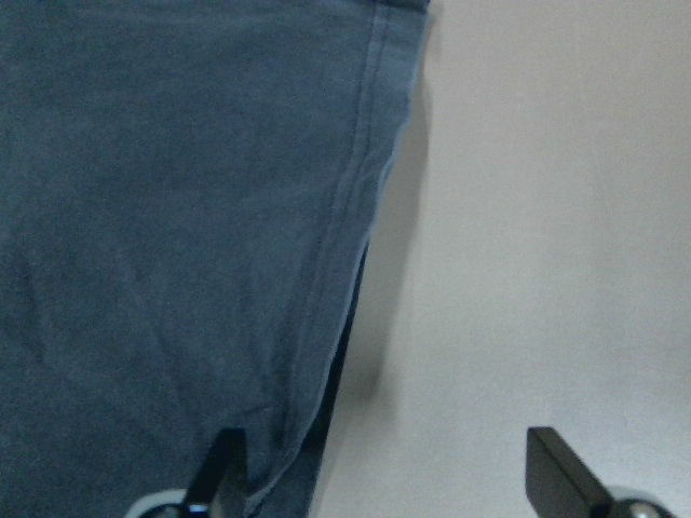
measured depth of the hem at (346, 248) = 18.8 cm
which nearer the point at (232, 495) or the point at (181, 281) = the point at (232, 495)
the hem at (346, 248) ↔ the point at (646, 45) distance = 18.8 cm
farther object (the point at (176, 22) | the point at (121, 417)) = the point at (176, 22)
the point at (75, 335) distance from lens = 17.1 cm
the point at (437, 201) distance from viewpoint = 20.1 cm
the point at (646, 45) distance from lens = 24.5 cm
Euclidean distance the point at (232, 495) to the point at (176, 22) = 19.6 cm
